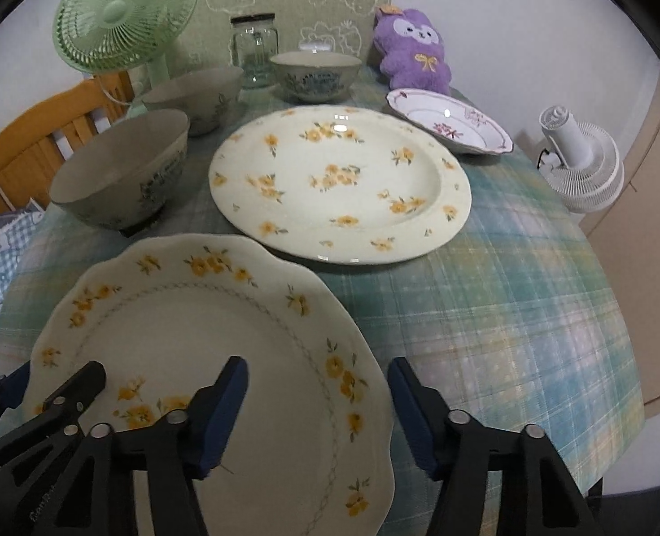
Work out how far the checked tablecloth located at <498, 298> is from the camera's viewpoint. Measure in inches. 7.0 inches from the camera.
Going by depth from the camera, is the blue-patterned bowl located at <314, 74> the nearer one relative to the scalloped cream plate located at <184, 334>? nope
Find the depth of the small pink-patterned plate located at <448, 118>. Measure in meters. It's roughly 0.341 meters from the lens.
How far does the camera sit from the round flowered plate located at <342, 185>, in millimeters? I'd say 222 millimeters.
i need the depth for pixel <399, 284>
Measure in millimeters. Somewhere near 177 millimeters.
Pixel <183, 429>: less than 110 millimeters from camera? yep
